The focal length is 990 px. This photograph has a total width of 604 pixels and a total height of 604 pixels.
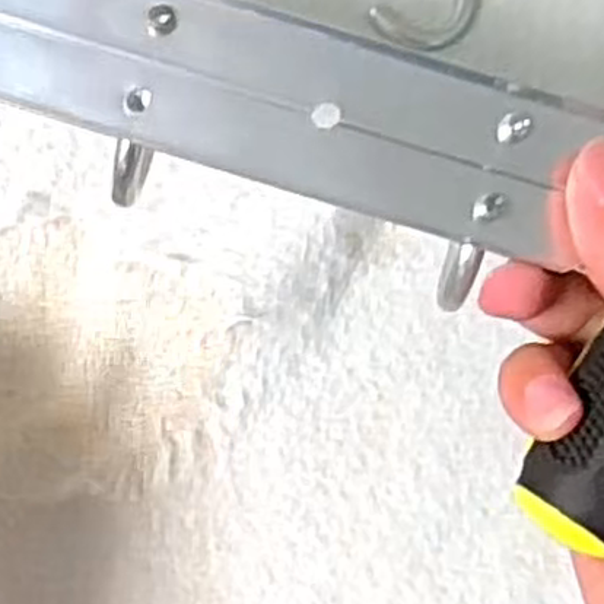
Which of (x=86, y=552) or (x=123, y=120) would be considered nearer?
(x=123, y=120)

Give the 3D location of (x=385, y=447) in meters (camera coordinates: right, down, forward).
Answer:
(0.027, 0.048, 0.328)

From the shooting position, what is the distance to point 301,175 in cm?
21.4

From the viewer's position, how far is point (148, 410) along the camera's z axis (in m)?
0.313

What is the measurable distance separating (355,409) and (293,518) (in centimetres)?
4.2

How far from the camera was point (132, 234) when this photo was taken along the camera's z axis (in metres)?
0.327

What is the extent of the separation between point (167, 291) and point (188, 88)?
0.121 meters

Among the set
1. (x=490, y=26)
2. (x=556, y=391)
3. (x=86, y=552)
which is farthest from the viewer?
(x=490, y=26)

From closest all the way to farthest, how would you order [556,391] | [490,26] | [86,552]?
[556,391] → [86,552] → [490,26]

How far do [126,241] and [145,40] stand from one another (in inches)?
4.98

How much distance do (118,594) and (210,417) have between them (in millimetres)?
63

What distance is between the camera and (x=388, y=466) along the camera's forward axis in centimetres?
32.7

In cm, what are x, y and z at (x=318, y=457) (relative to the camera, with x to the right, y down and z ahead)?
(0.5, 5.1, 32.4)

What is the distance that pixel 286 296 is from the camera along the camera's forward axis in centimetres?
32.7

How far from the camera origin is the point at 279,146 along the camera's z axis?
21.3cm

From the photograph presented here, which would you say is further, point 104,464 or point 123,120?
point 104,464

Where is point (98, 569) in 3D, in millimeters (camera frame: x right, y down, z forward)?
(-63, 83, 300)

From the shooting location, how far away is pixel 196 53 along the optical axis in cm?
20.8

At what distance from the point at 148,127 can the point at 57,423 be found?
0.129 m

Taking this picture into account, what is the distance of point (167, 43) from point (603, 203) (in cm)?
9.2

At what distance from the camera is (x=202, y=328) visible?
0.318m

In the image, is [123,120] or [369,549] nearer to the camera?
[123,120]

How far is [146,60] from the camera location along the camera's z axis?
0.677 ft
